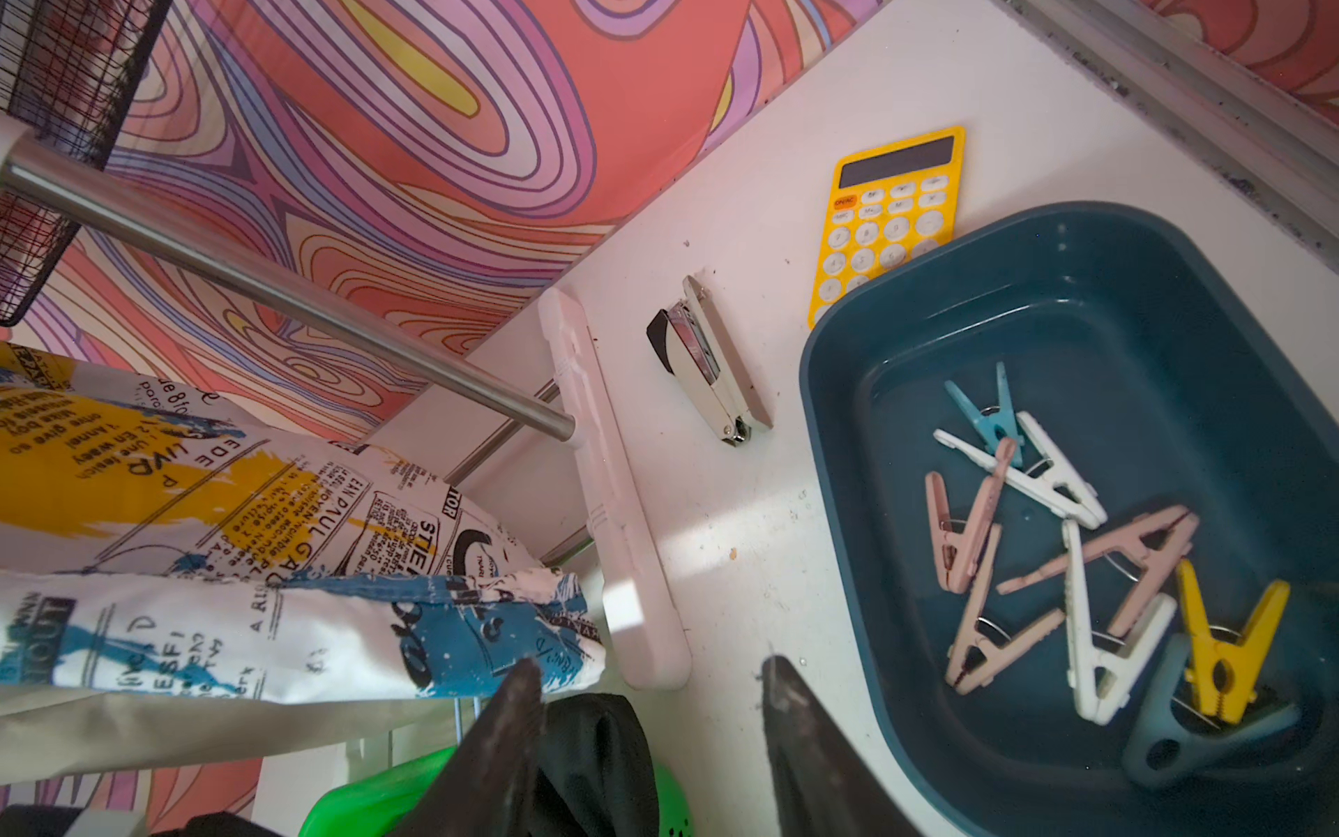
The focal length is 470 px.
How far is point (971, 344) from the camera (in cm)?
28.4
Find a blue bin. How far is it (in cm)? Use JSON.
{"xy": [1081, 291], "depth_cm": 25.3}
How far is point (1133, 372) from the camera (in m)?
0.23
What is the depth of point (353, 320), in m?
0.27
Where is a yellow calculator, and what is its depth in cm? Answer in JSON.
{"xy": [895, 184], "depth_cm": 34.0}
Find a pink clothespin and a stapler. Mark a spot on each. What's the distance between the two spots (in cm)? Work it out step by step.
Pink clothespin: pixel (1174, 521), depth ≈ 20.5 cm
Stapler: pixel (694, 350), depth ≈ 39.5 cm
Gap in the image plane ≈ 21.4 cm
Depth gap = 39.5 − 20.5 = 19.0 cm
Distance = √(gap in the image plane² + depth gap²) = √(21.4² + 19.0²) = 28.6 cm
